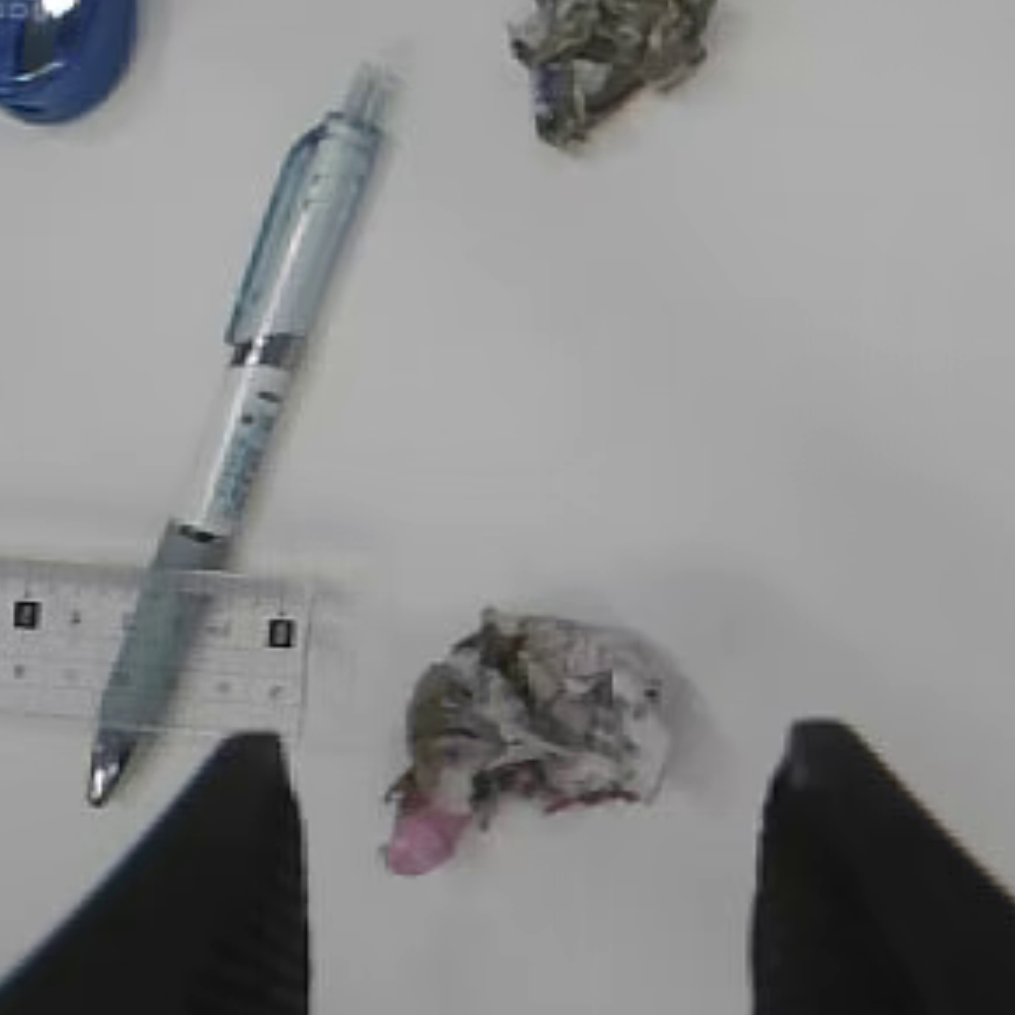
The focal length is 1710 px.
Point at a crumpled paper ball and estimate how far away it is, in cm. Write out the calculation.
Location: (537, 701)
Edge pixels: (403, 739), (672, 754)
Size in the image = √((672 - 403)² + (754 - 739)²) = 269 px
Actual size ≈ 4.8 cm
Depth = focal length × actual size / size in the image = 1710 × 4.8 / 269 = 30.5 cm
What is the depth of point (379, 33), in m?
0.333
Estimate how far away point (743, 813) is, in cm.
30.9
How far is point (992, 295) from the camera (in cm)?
30.7
